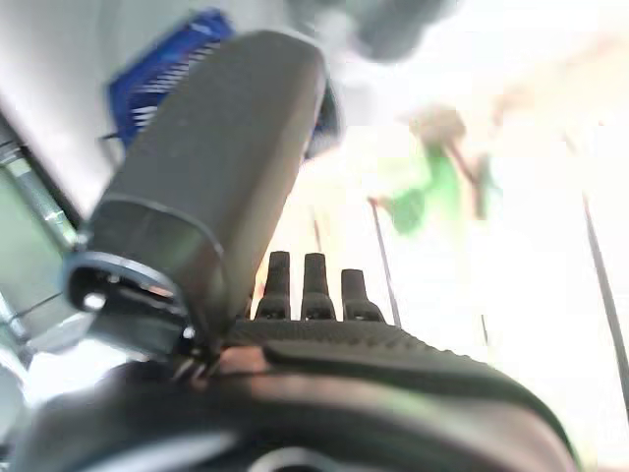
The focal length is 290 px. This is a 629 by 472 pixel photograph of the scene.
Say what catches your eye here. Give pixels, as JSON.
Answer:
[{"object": "green cabbage", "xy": [413, 186]}]

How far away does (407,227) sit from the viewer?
16.07 inches

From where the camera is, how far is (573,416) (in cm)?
29.7

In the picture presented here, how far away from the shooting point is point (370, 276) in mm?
443
